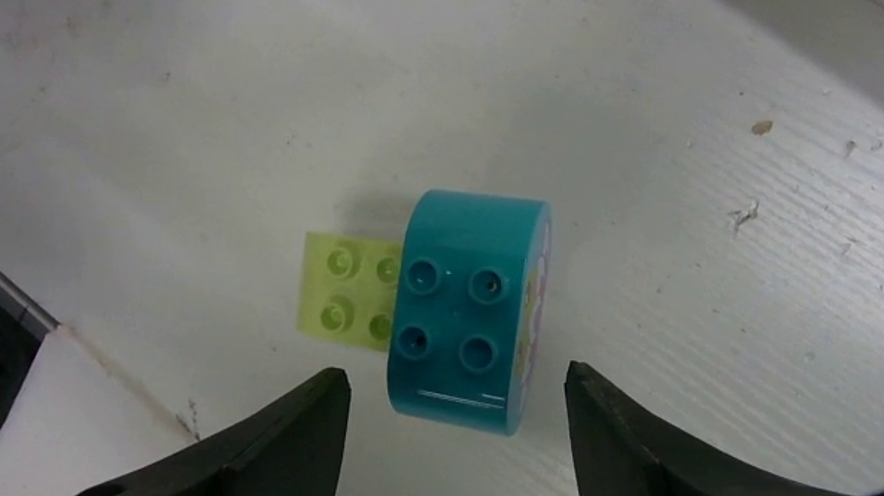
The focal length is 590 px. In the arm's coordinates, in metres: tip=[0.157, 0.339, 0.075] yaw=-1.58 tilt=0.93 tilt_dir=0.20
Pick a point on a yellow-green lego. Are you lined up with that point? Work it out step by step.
Yellow-green lego: pixel (349, 274)
Spot straight below the gripper: (456, 378)
Offset right in the picture ≈ -0.035 m
Offset up in the picture ≈ 0.028 m
Picture right, in the arm's axes = (cos(yaw), sin(yaw)) = (cos(-1.58), sin(-1.58)) = (-0.009, -1.000)
Picture up, in the arm's axes = (-sin(yaw), cos(yaw)) = (1.000, -0.009)
Move = offset right · picture right + offset up · picture up = -0.035 · (-0.009, -1.000) + 0.028 · (1.000, -0.009) = (0.028, 0.035) m
Target = tip + move = (0.157, 0.339) + (0.028, 0.035) = (0.185, 0.374) m
Distance to move = √(0.028² + 0.035²) = 0.045 m
Lined up (within 0.02 m)? 0.045 ≥ 0.02, so no
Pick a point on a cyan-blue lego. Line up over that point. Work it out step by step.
Cyan-blue lego: pixel (476, 256)
Spot straight below the gripper: (456, 378)
Offset right in the picture ≈ 0.008 m
Offset up in the picture ≈ 0.029 m
Picture right, in the arm's axes = (cos(yaw), sin(yaw)) = (cos(-1.58), sin(-1.58)) = (-0.009, -1.000)
Picture up, in the arm's axes = (-sin(yaw), cos(yaw)) = (1.000, -0.009)
Move = offset right · picture right + offset up · picture up = 0.008 · (-0.009, -1.000) + 0.029 · (1.000, -0.009) = (0.029, -0.008) m
Target = tip + move = (0.157, 0.339) + (0.029, -0.008) = (0.186, 0.331) m
Distance to move = √(0.029² + (-0.008)²) = 0.030 m
Lined up to begin with (within 0.02 m)? 0.030 ≥ 0.02, so no
